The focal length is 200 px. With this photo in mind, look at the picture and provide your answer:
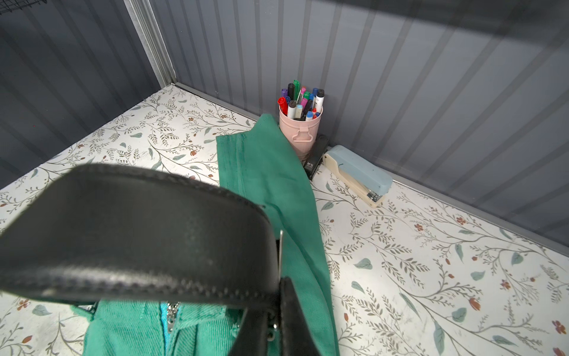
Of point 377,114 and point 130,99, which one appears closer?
point 377,114

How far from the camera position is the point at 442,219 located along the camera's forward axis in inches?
16.01

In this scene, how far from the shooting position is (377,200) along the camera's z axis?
1.348ft

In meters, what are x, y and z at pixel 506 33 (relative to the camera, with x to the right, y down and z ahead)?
(0.310, -0.176, 0.267)

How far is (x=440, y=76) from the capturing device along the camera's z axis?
12.98 inches

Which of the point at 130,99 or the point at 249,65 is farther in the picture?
the point at 130,99

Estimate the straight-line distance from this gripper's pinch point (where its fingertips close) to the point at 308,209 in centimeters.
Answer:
29.4

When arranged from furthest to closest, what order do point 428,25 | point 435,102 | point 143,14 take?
point 143,14
point 435,102
point 428,25

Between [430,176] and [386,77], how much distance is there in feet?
0.786

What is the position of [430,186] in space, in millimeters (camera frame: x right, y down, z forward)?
(363, 25, 466)

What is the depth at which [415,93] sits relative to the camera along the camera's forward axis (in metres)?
0.364

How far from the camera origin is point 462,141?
0.374 metres

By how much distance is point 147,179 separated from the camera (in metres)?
0.058

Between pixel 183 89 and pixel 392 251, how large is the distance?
2.366 ft

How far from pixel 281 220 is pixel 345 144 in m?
0.270

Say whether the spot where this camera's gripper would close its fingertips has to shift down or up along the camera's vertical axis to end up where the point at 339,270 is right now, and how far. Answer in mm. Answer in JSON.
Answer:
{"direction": "down", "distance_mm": 105}

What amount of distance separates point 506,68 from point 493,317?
35.2 cm

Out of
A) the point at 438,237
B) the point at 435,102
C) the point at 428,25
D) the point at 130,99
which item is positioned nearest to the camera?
the point at 428,25

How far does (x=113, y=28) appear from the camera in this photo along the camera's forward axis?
534 mm

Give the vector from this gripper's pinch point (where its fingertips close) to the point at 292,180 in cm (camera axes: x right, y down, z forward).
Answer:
(3.5, -4.0, 32.0)

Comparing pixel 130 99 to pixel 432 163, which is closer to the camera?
pixel 432 163

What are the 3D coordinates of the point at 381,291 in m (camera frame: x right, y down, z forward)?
(0.176, 0.181, 0.331)

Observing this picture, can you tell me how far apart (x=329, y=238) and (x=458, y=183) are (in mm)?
312

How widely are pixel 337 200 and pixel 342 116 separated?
7.32 inches

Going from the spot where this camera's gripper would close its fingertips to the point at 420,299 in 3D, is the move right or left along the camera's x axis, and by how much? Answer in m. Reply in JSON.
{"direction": "right", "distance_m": 0.236}

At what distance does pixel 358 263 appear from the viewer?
355 millimetres

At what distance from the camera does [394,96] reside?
0.385 m
